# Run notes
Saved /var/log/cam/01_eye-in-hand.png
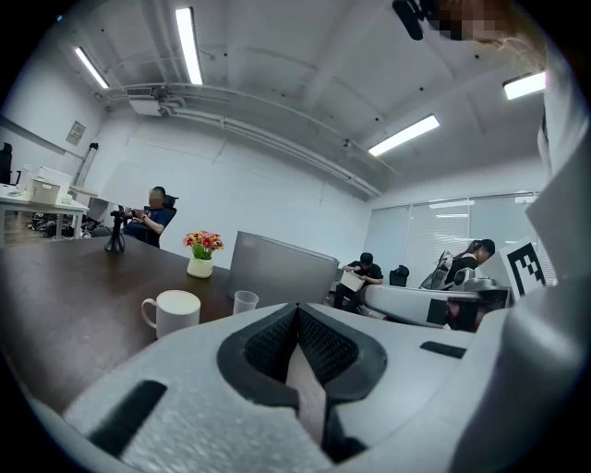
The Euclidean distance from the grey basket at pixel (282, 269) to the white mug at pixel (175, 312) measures 0.27 m.
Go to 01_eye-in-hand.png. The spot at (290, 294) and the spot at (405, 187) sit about 3.44 m from each other.
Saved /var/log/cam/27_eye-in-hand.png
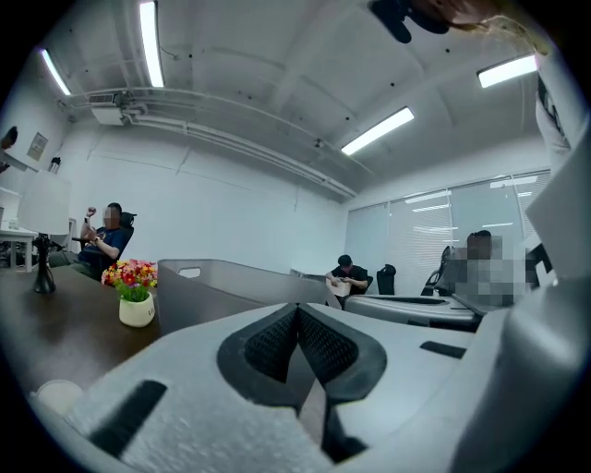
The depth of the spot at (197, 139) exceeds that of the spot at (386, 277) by 0.28 m.
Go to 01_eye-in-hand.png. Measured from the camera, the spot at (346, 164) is 3.07 m away.
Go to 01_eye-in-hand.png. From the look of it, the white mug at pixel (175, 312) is 0.17 m from the camera.
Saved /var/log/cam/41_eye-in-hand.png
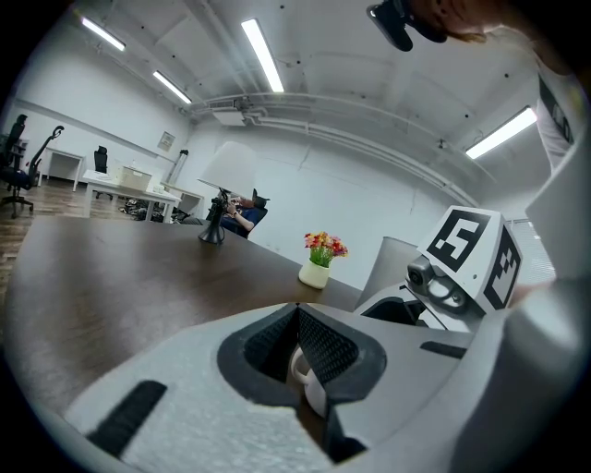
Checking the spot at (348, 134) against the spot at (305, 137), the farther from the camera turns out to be the spot at (305, 137).
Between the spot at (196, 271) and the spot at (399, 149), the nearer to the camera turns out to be the spot at (196, 271).
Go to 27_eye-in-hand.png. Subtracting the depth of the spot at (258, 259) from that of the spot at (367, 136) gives -0.98 m.
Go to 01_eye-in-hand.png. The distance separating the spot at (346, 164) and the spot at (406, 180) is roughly 1.42 m.
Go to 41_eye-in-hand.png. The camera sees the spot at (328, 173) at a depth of 2.66 m.
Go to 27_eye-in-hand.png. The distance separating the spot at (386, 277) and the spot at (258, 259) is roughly 2.23 m.
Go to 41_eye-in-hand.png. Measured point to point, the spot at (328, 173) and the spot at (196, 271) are 2.90 m apart.
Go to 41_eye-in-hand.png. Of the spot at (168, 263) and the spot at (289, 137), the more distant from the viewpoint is the spot at (289, 137).
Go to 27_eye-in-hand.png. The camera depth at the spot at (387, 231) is 2.37 m.
